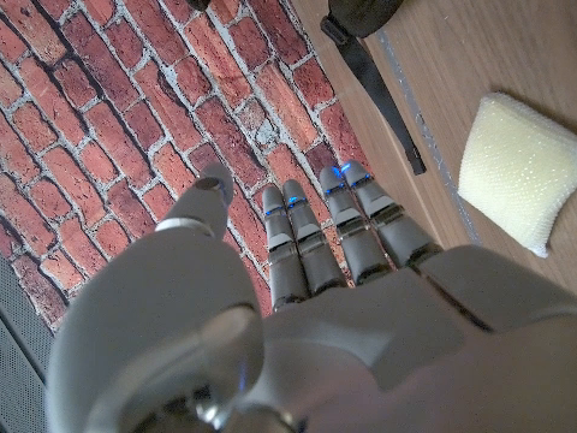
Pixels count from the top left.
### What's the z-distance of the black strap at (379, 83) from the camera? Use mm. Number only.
345

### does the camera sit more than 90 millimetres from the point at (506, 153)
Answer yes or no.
Yes.

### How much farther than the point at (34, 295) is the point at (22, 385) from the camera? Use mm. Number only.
506

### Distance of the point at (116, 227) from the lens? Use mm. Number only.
614

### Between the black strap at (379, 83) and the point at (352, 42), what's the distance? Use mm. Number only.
56

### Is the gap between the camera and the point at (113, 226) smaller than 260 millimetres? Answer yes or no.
No.

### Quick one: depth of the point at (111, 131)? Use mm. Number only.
595

